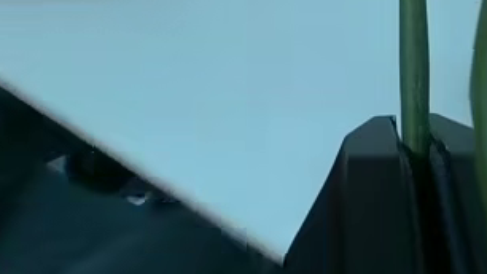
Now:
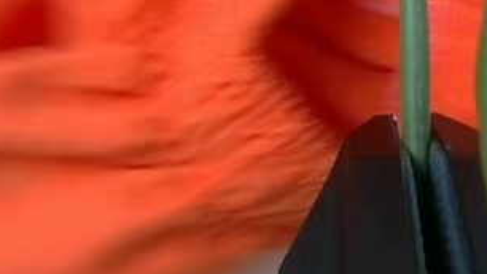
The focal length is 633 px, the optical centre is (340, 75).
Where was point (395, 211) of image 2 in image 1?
on the gripper
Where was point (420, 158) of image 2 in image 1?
on the gripper
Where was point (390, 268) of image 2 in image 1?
on the gripper
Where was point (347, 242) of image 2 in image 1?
on the gripper
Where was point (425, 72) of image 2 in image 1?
moved
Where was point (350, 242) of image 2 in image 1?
on the gripper
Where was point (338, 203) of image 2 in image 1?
on the gripper
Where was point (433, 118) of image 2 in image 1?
on the gripper
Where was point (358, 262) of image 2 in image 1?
on the gripper
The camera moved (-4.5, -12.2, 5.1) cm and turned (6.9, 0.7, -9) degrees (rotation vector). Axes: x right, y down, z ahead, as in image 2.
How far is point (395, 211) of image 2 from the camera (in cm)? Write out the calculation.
In image 1: it moves with the camera, so can't triangulate
Depth by eye: about 6.8 cm
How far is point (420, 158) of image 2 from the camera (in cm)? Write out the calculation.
In image 1: it moves with the camera, so can't triangulate
Depth by eye: about 7.8 cm
